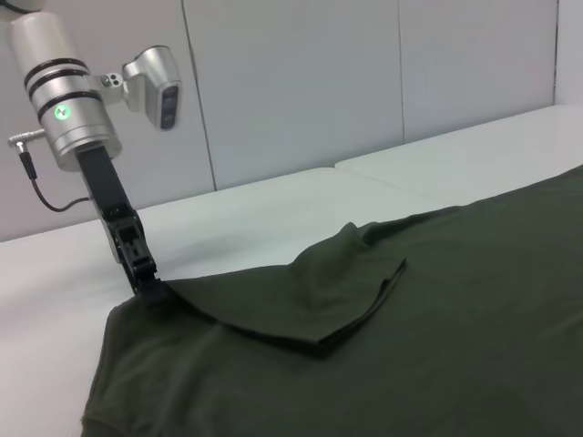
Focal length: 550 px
Going by depth from the camera, is the spot at (440, 404) the nearer one relative to the spot at (15, 92)? Return JSON.
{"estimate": true}
how far away is the spot at (76, 202) from the camera in this shot
In cm, please. Return JSON.
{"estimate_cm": 83.4}
What's the 3D distance the spot at (434, 345) to the spot at (76, 202) (cm)? Return JSON.
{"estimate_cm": 61.8}
Which of the spot at (465, 149) and the spot at (211, 320) is at the front, depth-wise? Return JSON.
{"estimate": "spot at (211, 320)"}
The spot at (434, 345) is how far from the camera (cm)? Return JSON.
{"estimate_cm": 40.9}
What's the camera's distance to the spot at (196, 170) (cm)? Return JSON.
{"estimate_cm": 91.2}
